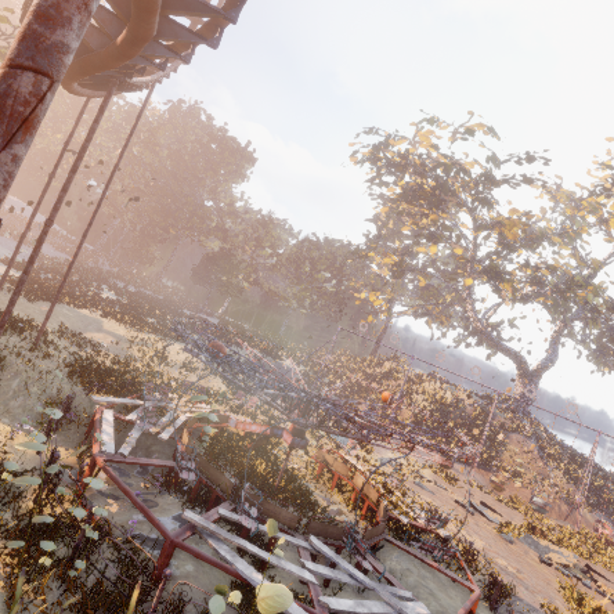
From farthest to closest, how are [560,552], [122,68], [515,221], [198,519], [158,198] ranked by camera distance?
[158,198]
[515,221]
[560,552]
[198,519]
[122,68]

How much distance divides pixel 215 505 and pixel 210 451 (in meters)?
3.52

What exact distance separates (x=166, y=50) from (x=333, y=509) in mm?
14766

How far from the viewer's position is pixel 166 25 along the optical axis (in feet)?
20.0

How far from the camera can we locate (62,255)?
59600 millimetres

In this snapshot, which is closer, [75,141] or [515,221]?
[515,221]

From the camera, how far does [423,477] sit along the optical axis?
26.5 meters

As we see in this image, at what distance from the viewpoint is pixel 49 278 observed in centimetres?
3294

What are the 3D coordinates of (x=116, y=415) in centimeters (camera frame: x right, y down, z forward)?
(-589, 325, 1377)

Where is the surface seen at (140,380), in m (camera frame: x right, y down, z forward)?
(-7.10, 3.01, 18.80)

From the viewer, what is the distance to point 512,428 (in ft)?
131

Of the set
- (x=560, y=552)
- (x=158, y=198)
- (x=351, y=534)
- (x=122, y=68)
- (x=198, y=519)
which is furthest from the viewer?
(x=158, y=198)

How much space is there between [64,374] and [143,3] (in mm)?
14252

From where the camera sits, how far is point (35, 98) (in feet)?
3.96

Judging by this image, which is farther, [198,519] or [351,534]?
[351,534]

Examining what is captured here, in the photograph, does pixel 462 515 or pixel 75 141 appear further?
pixel 75 141

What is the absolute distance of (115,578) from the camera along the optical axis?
8.98m

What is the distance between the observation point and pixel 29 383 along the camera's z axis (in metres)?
14.4

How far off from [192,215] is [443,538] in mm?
55299

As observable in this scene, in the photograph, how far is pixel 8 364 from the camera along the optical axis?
48.3 ft

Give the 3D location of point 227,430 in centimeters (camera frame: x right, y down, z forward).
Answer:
(-340, 503, 1908)

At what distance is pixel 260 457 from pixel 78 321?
14.7 metres

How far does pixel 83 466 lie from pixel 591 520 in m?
35.5
